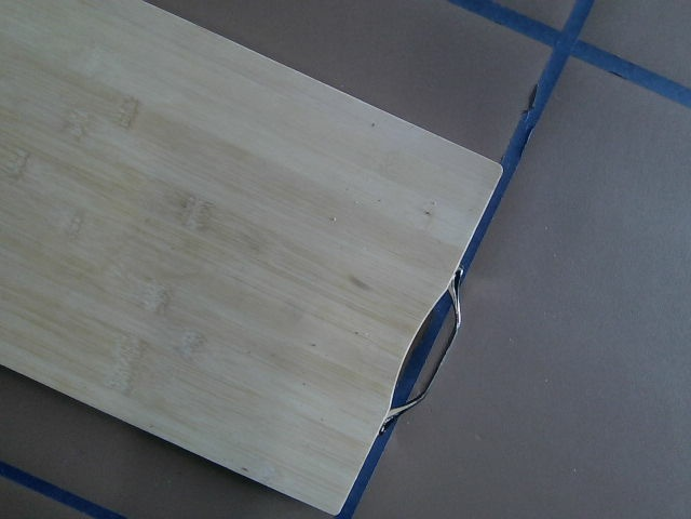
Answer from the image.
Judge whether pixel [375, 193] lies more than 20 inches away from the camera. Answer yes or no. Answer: no
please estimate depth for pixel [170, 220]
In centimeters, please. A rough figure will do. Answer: approximately 30 centimeters
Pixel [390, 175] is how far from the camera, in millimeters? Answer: approximately 301 millimeters
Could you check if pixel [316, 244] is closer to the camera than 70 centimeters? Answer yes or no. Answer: yes
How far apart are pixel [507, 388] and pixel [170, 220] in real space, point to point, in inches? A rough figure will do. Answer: approximately 9 inches
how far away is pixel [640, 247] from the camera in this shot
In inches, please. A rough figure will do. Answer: approximately 12 inches
